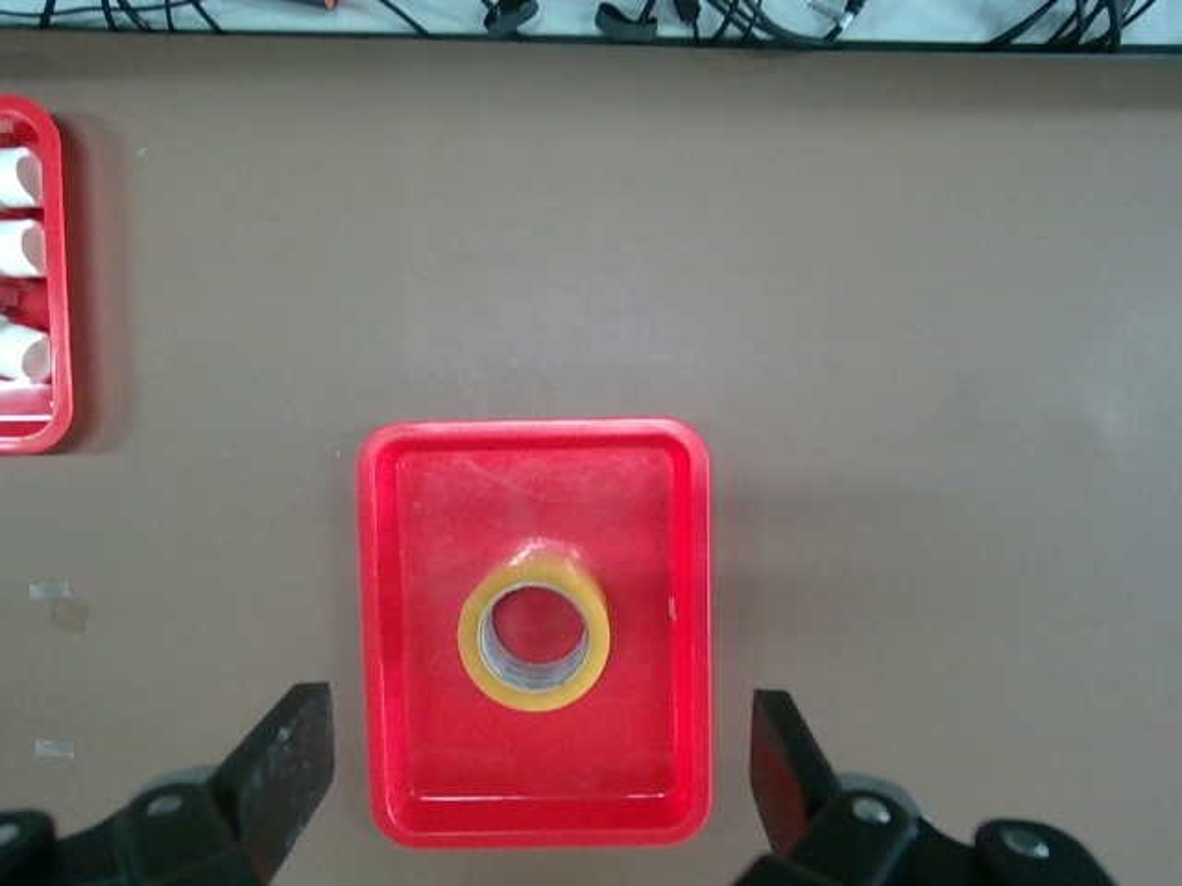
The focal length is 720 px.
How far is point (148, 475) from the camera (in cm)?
56.8
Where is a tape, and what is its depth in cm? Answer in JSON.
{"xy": [519, 683], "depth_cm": 53.2}
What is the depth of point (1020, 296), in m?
0.557
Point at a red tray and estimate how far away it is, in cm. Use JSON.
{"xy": [604, 770], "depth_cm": 57.8}
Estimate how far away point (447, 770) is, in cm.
58.0
